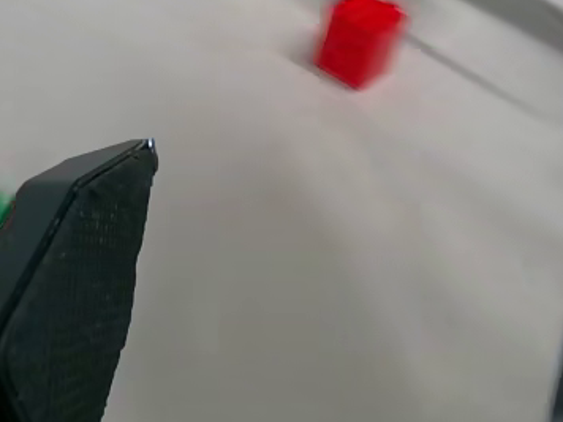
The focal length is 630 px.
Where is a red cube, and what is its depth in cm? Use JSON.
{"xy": [367, 22], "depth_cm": 29.8}
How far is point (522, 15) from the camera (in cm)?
44.1
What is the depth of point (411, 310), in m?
0.226
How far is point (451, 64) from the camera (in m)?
0.365
